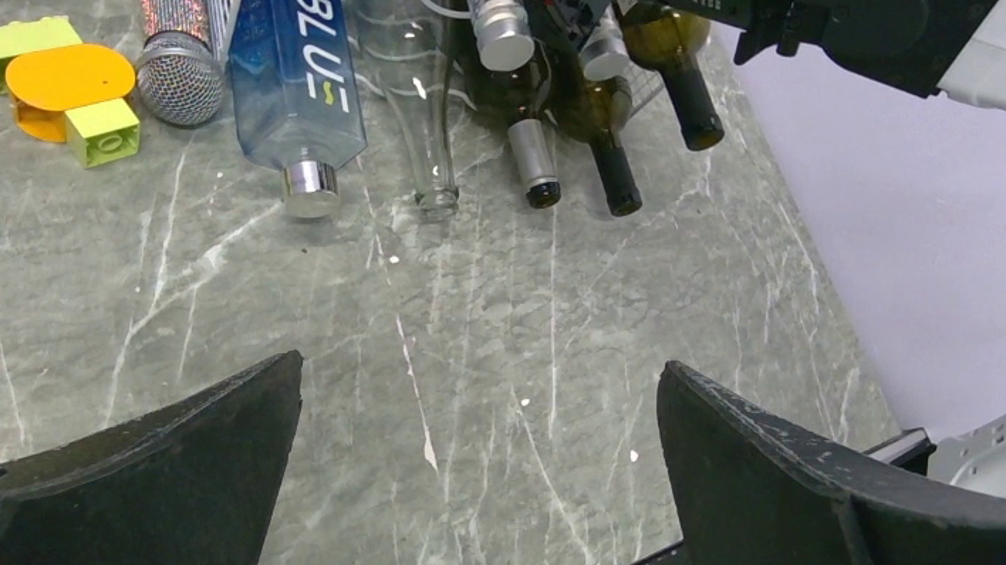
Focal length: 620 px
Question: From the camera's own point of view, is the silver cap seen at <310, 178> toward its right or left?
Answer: left

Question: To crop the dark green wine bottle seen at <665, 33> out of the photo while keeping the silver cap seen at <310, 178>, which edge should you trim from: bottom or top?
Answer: top

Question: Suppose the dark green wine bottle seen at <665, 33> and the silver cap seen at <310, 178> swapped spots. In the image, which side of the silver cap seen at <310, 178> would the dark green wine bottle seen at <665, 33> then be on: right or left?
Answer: left

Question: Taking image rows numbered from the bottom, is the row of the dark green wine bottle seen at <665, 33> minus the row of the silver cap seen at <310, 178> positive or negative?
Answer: positive

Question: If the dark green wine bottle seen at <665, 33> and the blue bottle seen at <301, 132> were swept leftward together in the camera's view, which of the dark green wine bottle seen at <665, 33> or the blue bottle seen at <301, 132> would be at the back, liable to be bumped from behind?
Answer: the dark green wine bottle

